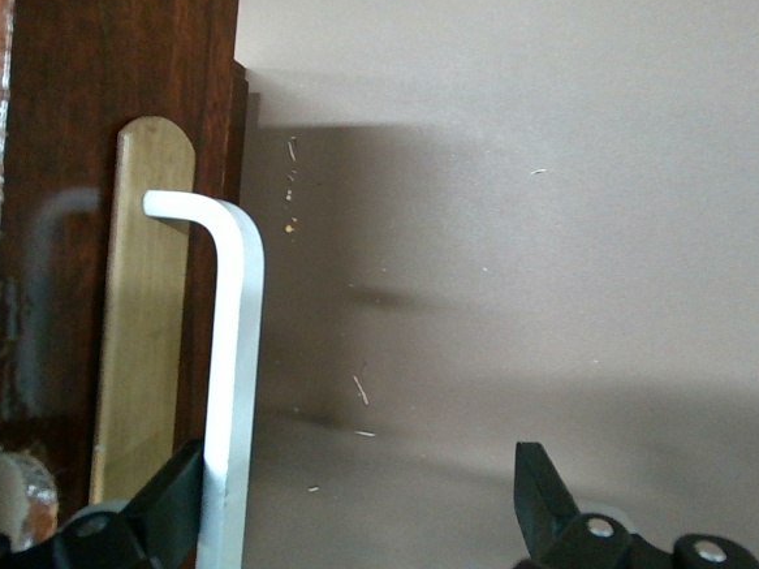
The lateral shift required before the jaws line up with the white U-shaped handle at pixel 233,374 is 3 cm left.
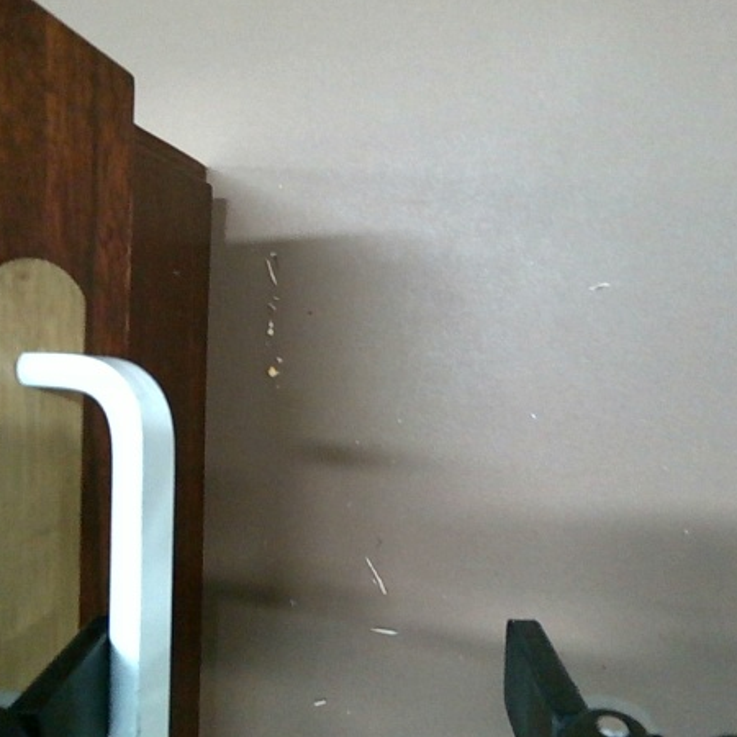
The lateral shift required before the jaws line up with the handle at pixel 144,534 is 4 cm left.
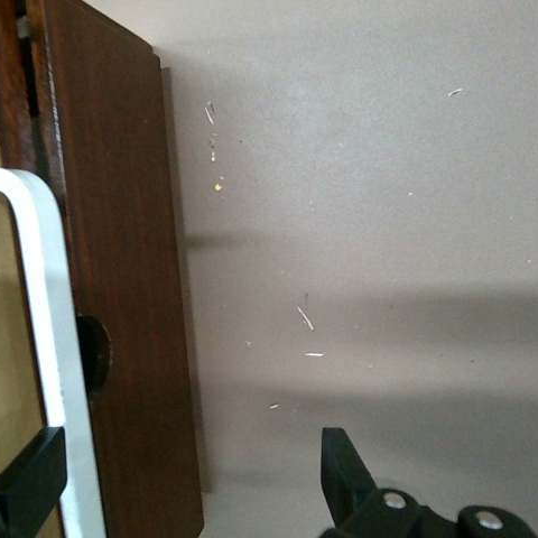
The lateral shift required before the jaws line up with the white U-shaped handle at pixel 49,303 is 5 cm left.
